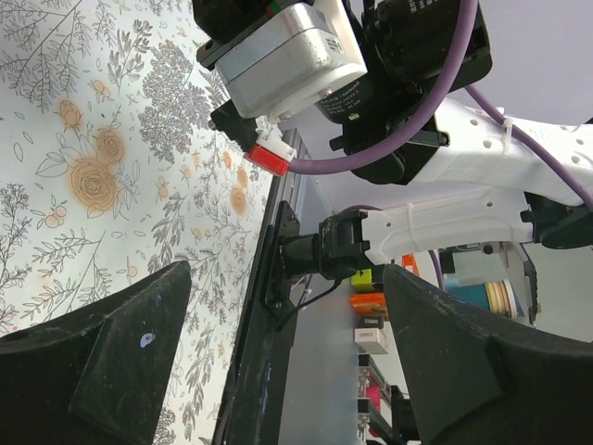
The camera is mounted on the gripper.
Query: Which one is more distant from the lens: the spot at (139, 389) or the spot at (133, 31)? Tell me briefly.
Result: The farther one is the spot at (133, 31).
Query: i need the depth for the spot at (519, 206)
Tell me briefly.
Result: It's 16.4 inches away.
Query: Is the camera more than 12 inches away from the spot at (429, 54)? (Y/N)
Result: N
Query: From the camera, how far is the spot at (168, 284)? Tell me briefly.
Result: The depth is 4.8 inches.
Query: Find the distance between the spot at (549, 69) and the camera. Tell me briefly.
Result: 22.8 inches from the camera.
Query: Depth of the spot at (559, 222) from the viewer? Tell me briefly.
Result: It's roughly 15.4 inches from the lens.
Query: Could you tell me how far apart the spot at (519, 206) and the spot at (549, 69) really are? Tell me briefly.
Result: It comes to 12.6 inches.
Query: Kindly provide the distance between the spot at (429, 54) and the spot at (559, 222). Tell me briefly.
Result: My estimate is 11.4 inches.
